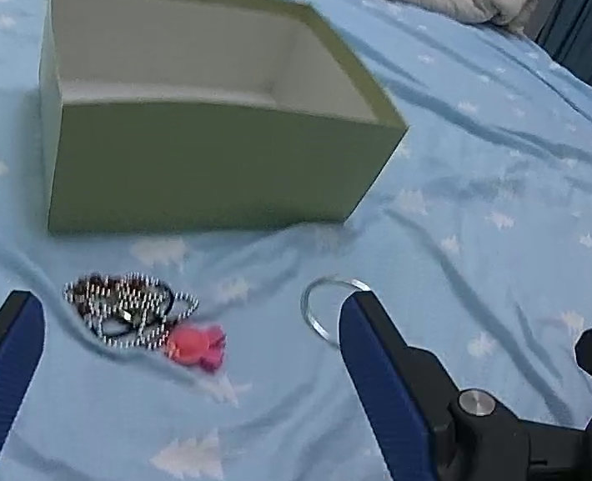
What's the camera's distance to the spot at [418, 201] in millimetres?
478 millimetres, roughly.

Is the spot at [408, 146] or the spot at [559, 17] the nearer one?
It looks like the spot at [408, 146] is nearer.

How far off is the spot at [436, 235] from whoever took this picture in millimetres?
The spot at [436, 235] sits about 451 millimetres away.

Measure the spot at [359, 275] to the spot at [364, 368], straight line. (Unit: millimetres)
Looks like 281 millimetres.

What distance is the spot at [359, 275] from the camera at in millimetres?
That's 386 millimetres.

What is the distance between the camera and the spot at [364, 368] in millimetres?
Close to 107 millimetres.

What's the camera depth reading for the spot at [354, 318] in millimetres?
115 millimetres.

